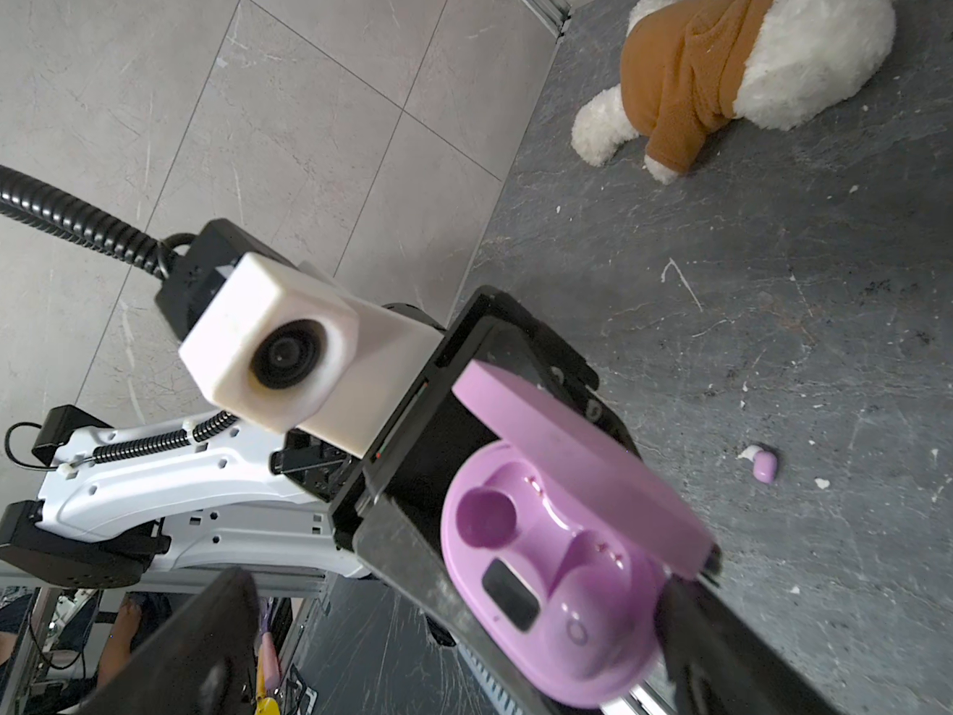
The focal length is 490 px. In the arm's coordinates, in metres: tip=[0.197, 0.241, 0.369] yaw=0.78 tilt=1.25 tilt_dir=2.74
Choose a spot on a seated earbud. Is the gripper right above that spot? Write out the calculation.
Seated earbud: pixel (579, 622)
Going straight down, the gripper lands at: (535, 601)
Offset right in the picture ≈ 0.010 m
Offset up in the picture ≈ -0.004 m
Picture right, in the arm's axes = (cos(yaw), sin(yaw)) = (cos(0.78), sin(0.78)) = (0.711, 0.703)
Picture up, in the arm's axes = (-sin(yaw), cos(yaw)) = (-0.703, 0.711)
Move = offset right × picture right + offset up × picture up = 0.010 × (0.711, 0.703) + (-0.004) × (-0.703, 0.711) = (0.010, 0.004) m
Target = tip + move = (0.197, 0.241) + (0.010, 0.004) = (0.207, 0.245) m
Distance to move = √(0.010² + 0.004²) = 0.011 m
Lined up (within 0.02 m)? 0.011 < 0.02, so yes
